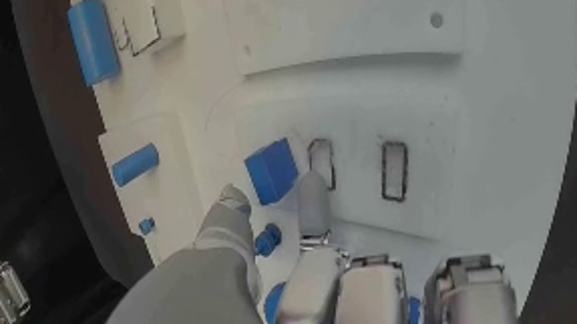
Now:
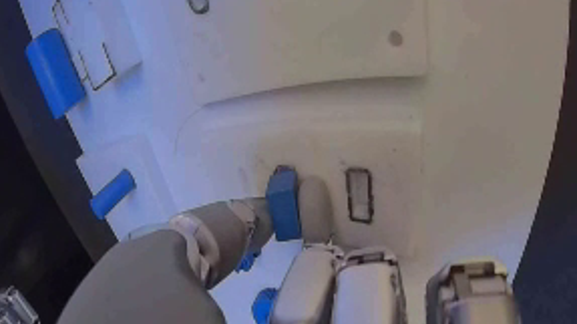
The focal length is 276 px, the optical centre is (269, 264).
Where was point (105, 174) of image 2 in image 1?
[127, 147]
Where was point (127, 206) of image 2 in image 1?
[145, 182]
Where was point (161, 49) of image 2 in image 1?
[209, 21]
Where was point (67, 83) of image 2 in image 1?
[103, 52]
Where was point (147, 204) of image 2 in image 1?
[168, 181]
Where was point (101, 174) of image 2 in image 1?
[122, 148]
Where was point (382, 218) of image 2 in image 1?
[415, 196]
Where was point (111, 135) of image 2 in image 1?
[140, 111]
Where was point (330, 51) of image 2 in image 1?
[377, 27]
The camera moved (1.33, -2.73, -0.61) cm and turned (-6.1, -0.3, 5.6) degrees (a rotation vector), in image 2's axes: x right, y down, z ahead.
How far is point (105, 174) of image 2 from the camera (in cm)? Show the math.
Match in image 1: (127, 147)
Lens distortion: too large to triangulate
Depth by eye ≈ 22.3 cm
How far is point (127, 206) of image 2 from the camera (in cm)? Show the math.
Match in image 1: (145, 182)
Lens distortion: too large to triangulate
Depth by eye ≈ 23.5 cm
